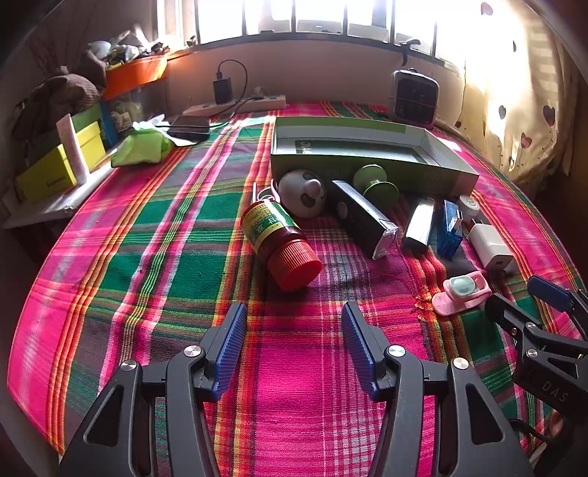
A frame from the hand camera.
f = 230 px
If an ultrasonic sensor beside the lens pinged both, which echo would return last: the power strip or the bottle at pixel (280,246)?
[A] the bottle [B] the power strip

B

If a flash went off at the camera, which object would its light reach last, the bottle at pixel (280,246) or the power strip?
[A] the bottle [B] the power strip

B

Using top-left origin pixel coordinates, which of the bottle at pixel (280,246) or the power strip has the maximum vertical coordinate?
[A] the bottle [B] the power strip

A

